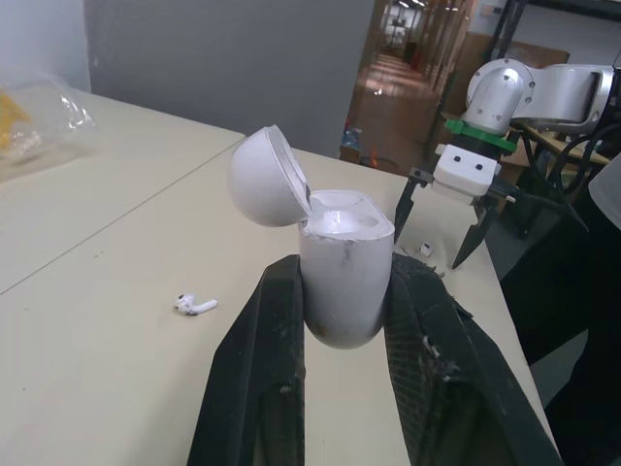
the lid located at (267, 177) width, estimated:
1.6 centimetres
